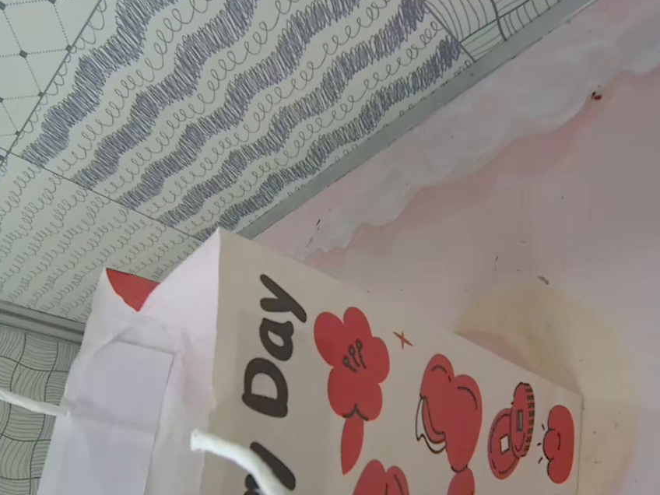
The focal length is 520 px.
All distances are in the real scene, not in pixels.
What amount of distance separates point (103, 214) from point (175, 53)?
0.273m

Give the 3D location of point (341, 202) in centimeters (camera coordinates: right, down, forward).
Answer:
(1.1, -4.1, 55.8)

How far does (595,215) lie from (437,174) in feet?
0.476

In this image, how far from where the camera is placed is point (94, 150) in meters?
0.582

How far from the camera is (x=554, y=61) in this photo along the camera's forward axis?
0.430 m

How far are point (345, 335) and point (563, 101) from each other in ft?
1.002

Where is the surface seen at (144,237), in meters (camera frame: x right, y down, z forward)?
(-0.258, -0.010, 0.723)

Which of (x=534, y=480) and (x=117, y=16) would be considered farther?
(x=117, y=16)

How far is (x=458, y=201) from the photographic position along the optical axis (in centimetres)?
44.6

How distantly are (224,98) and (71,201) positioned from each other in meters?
0.263

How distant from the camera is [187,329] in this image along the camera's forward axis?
0.167 m

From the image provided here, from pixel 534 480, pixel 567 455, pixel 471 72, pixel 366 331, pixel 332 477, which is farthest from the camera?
pixel 471 72

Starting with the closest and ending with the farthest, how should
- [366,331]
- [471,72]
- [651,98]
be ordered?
[366,331] → [651,98] → [471,72]

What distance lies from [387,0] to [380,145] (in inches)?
5.22

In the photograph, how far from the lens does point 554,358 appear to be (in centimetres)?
34.3

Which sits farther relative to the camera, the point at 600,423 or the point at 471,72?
the point at 471,72

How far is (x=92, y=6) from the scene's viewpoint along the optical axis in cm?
44.9

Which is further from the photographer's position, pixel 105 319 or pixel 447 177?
pixel 447 177

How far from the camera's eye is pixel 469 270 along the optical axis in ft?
1.358

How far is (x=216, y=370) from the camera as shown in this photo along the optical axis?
15.0cm

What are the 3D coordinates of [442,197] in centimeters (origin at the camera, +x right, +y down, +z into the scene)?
(9.5, -3.7, 46.0)

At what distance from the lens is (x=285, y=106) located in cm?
54.3

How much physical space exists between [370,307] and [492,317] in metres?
0.210
